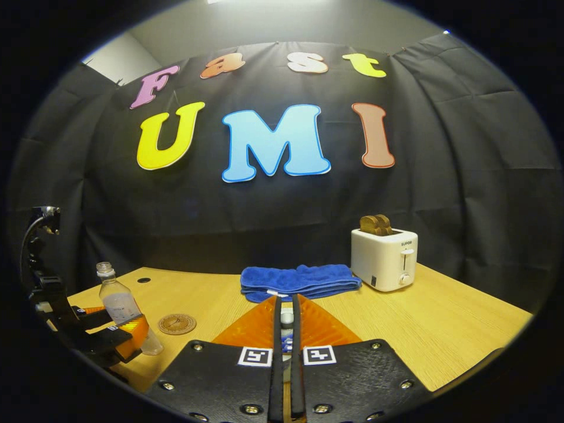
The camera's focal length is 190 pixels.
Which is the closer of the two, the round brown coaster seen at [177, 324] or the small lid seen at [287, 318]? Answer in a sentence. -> Of the round brown coaster seen at [177, 324] and the small lid seen at [287, 318], the one in front from the camera's view is the small lid.
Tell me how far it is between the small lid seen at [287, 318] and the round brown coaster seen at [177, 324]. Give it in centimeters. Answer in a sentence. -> The vector from the small lid seen at [287, 318] to the round brown coaster seen at [177, 324] has a length of 35.3 cm.
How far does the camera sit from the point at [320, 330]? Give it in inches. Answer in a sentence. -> From the viewpoint of this photo, the point at [320, 330] is 3.5 in away.
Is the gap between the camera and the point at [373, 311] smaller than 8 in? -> no
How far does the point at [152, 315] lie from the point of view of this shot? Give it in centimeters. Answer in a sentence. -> The range from the camera to the point at [152, 315] is 31.0 cm.
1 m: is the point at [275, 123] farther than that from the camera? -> no
